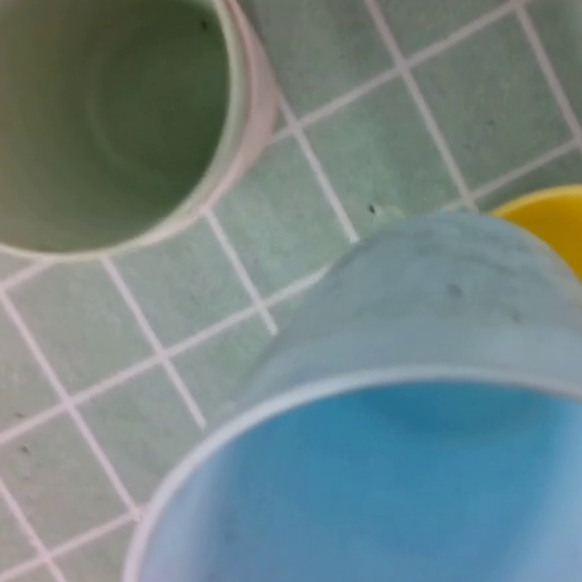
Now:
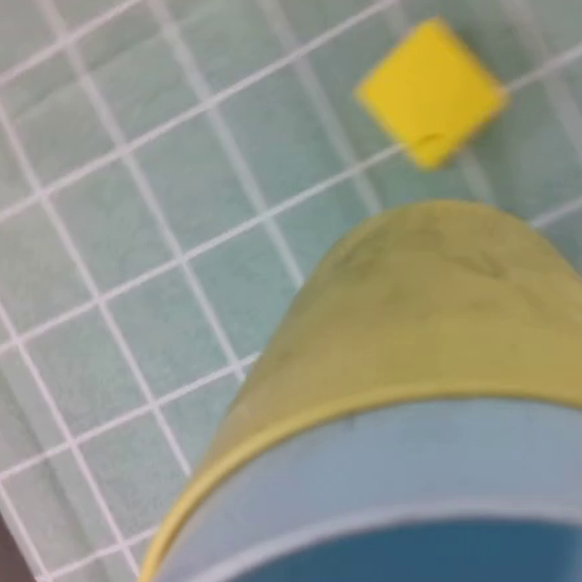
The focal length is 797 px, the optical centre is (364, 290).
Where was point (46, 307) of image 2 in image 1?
out of view
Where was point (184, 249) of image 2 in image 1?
out of view
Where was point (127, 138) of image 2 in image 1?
out of view
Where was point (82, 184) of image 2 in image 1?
out of view
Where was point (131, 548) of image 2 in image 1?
out of view
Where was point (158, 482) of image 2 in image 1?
out of view
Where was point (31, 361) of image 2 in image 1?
out of view
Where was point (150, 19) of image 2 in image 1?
out of view
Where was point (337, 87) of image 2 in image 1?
out of view
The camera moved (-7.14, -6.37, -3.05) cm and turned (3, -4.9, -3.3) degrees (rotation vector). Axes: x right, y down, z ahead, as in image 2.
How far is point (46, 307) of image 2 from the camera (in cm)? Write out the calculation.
Same point in image 1: out of view, so can't triangulate
Depth by eye ≈ 32.5 cm
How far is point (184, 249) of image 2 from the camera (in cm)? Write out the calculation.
Same point in image 1: out of view, so can't triangulate
Depth by eye ≈ 31.4 cm
